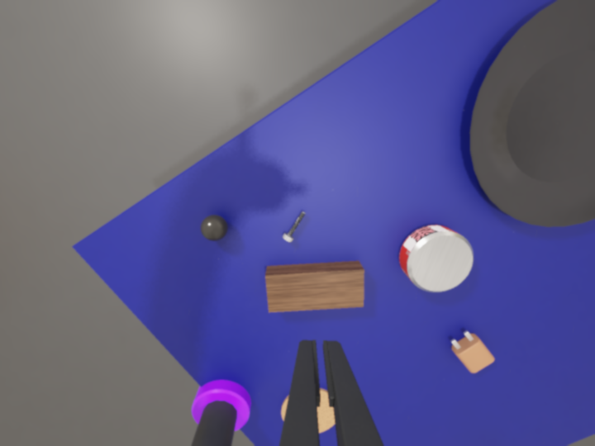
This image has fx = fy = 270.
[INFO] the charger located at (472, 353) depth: 40.1 centimetres
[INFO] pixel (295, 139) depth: 33.3 centimetres
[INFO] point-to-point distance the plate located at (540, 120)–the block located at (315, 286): 34.1 centimetres
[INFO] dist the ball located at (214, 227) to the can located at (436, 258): 27.8 centimetres
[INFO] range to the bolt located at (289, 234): 35.7 centimetres
